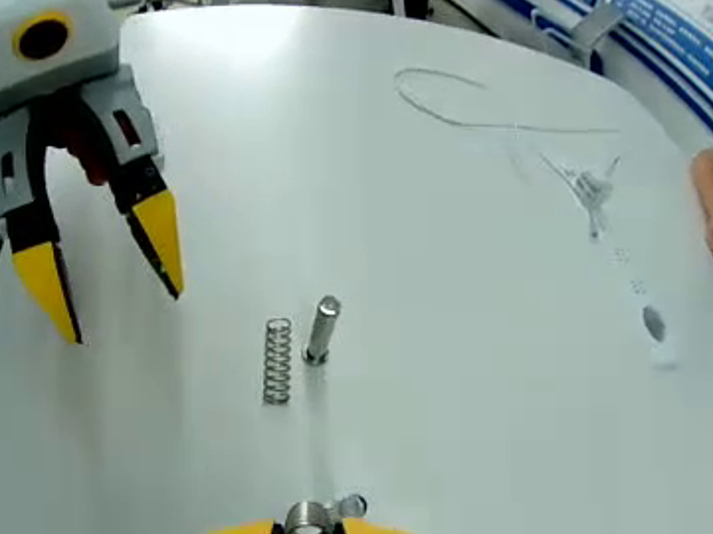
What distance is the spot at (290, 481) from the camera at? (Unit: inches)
approx. 8.0 inches
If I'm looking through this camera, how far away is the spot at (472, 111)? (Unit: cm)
approx. 50.8 centimeters
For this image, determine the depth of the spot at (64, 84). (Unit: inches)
approx. 6.3 inches
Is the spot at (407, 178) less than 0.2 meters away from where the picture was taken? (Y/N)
N
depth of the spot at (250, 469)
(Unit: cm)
approx. 20.3 centimeters
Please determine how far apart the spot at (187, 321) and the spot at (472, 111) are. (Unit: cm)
approx. 43.8 centimeters
